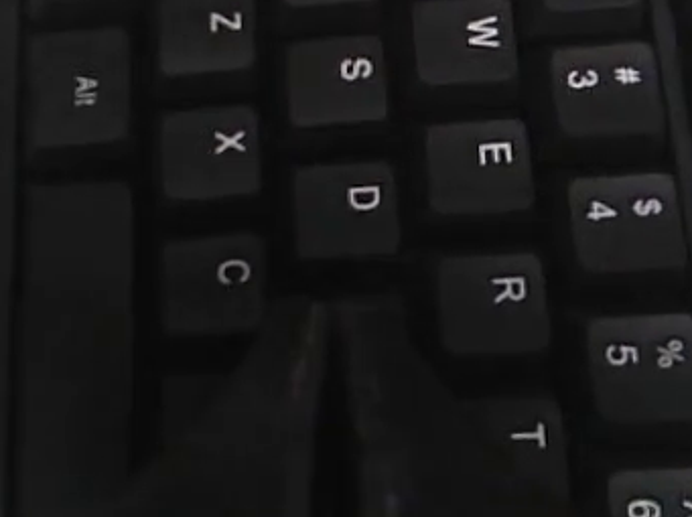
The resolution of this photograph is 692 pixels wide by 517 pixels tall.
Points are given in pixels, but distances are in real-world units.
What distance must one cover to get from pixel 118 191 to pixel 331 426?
0.057 m

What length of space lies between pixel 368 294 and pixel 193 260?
0.082 ft

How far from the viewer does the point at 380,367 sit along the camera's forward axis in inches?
3.86

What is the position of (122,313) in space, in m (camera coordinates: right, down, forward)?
(-0.031, 0.008, 0.141)

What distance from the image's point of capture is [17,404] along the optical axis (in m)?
0.142

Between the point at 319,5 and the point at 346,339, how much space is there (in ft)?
0.205

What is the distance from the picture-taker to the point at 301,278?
14.1cm

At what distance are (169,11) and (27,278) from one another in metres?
0.045

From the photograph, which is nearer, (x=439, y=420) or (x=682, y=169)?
(x=439, y=420)

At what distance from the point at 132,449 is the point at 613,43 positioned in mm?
88

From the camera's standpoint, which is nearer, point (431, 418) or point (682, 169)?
point (431, 418)

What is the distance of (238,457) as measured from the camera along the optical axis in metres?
0.081

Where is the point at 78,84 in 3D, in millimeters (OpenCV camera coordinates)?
(-40, -26, 147)

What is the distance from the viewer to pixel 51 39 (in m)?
0.148

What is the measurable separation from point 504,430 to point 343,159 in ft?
0.141

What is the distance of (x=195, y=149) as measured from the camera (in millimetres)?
144

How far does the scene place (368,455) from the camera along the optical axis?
0.273 feet

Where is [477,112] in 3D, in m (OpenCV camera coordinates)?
(0.019, -0.021, 0.145)

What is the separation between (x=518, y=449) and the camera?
0.443 feet

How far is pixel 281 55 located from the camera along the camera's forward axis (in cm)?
14.7

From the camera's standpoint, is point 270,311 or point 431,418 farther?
point 270,311
